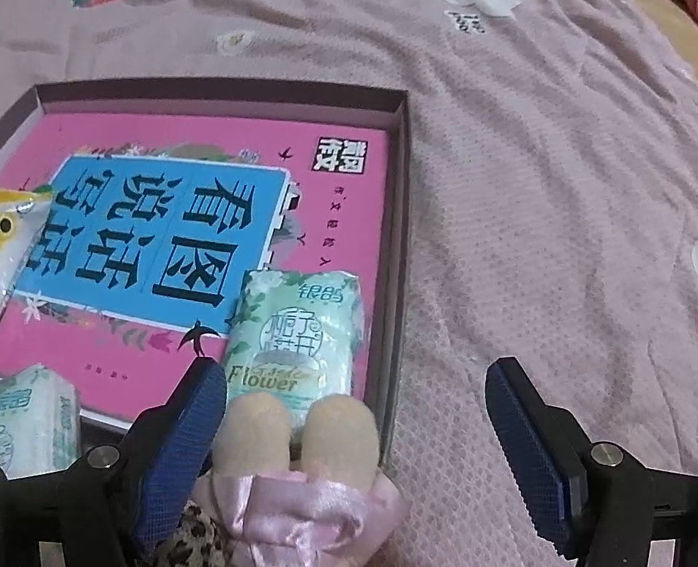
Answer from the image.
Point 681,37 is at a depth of 18 in.
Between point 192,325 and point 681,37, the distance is 28 in.
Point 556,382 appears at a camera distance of 8 in.
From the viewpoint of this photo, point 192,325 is 8 in away.
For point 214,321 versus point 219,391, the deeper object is point 214,321.
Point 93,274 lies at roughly 8 in from the camera.
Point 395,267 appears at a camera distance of 8 in.
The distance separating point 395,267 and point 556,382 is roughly 4 in.
